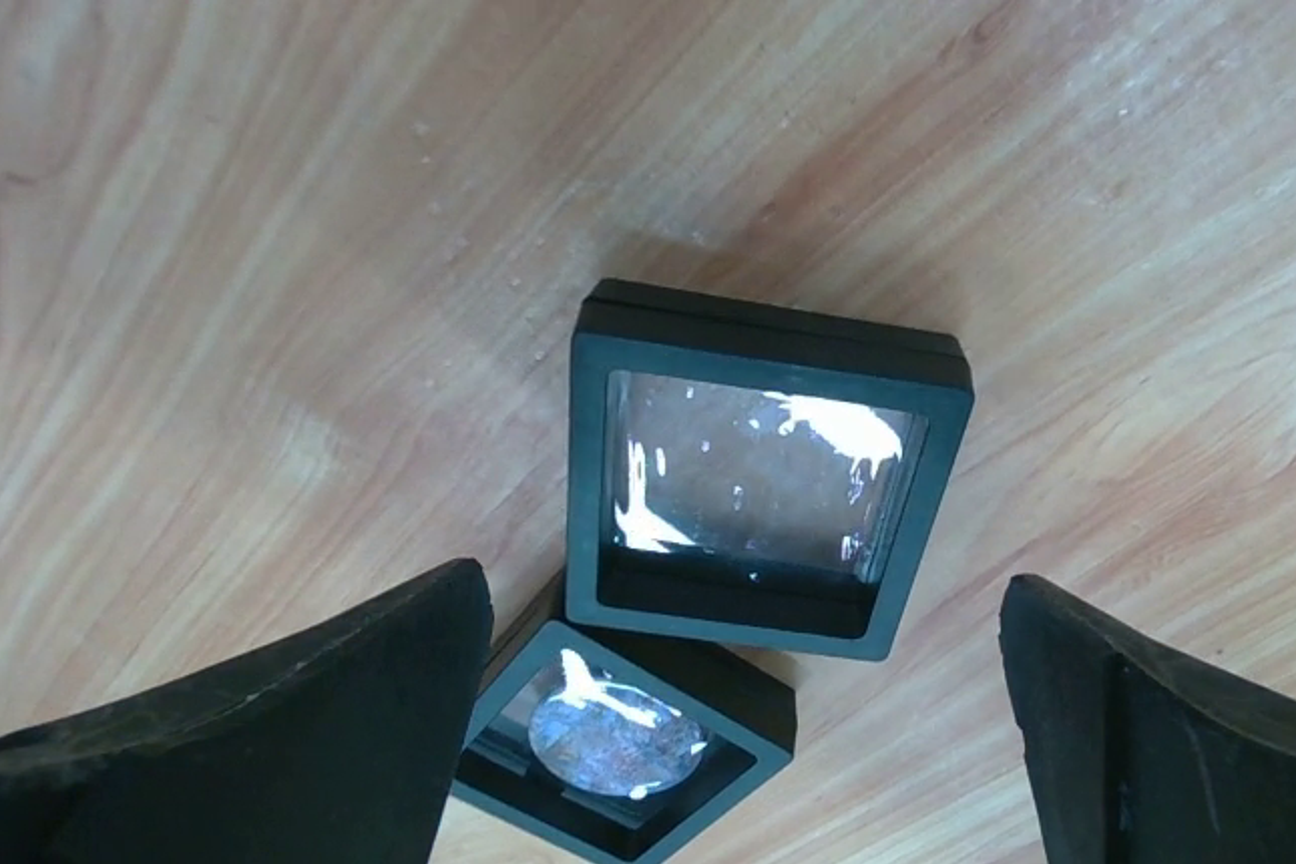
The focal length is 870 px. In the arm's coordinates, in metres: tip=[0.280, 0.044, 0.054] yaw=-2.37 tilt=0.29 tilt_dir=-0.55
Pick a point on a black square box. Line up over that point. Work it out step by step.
Black square box: at (822, 420)
Going straight down, the gripper lands at: (754, 499)
Gap right in the image ≈ 0.012 m
Gap up in the image ≈ 0.019 m
Image right, in the arm's axes = (cos(yaw), sin(yaw)) = (cos(-2.37), sin(-2.37)) = (-0.717, -0.697)
Image up, in the arm's axes = (-sin(yaw), cos(yaw)) = (0.697, -0.717)
Move = gap right * image right + gap up * image up = 0.012 * (-0.717, -0.697) + 0.019 * (0.697, -0.717) = (0.005, -0.022) m
Goal = tip + move = (0.280, 0.044) + (0.005, -0.022) = (0.285, 0.022) m
Distance to move = sqrt(0.005^2 + (-0.022)^2) = 0.023 m
Lined up to begin with (within 0.02 m)? 0.023 >= 0.02, so no
